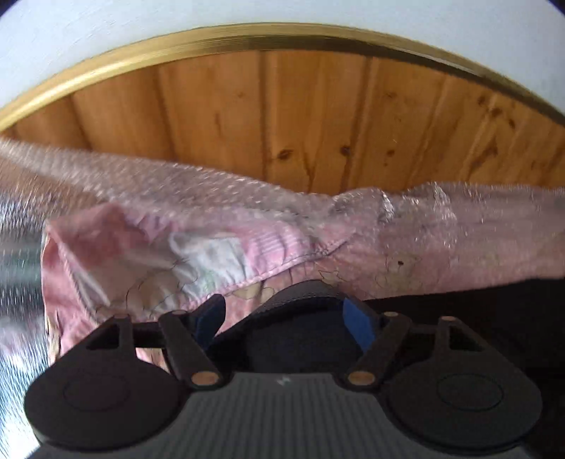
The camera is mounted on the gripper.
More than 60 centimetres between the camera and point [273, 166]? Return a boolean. false
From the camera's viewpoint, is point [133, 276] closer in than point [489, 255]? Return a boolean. true
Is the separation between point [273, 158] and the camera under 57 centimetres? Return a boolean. true
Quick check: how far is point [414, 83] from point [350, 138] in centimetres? 9
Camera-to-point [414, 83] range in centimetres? 19
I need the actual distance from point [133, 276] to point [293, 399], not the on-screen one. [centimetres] 20
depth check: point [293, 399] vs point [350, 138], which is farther point [350, 138]
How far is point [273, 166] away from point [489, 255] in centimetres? 31
